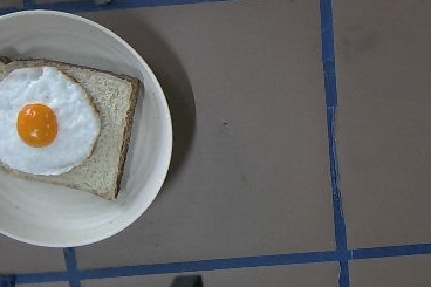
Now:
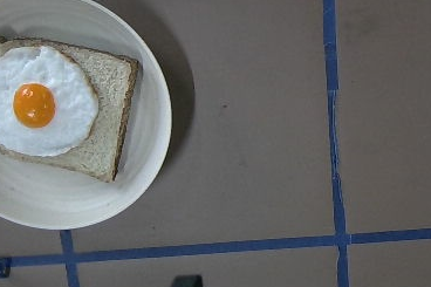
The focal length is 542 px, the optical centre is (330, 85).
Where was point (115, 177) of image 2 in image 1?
[117, 195]
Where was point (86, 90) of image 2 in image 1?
[88, 110]
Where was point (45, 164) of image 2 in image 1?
[48, 183]
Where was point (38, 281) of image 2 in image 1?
out of view
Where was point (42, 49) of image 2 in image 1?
[45, 70]
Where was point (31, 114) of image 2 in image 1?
[34, 133]
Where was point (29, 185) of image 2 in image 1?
[33, 204]
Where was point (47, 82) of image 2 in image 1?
[50, 102]
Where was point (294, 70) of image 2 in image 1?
[293, 87]
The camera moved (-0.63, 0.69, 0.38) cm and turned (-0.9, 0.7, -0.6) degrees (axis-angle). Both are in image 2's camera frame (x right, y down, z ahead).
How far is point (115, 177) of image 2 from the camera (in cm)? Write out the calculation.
Match in image 1: (117, 195)
Lens distortion: small
With the camera's turn undone = (117, 195) rotated by (0.9, -0.7, 0.6) degrees = (109, 184)
Shift in y = 184 - 177 = 7 px, too small to triangulate
Depth: about 46.2 cm
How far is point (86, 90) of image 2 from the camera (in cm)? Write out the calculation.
Match in image 1: (88, 110)
Lens distortion: small
With the camera's turn undone = (88, 110) rotated by (0.9, -0.7, 0.6) degrees = (80, 99)
Shift in y = 99 - 90 = 9 px, too small to triangulate
Depth: about 43.2 cm
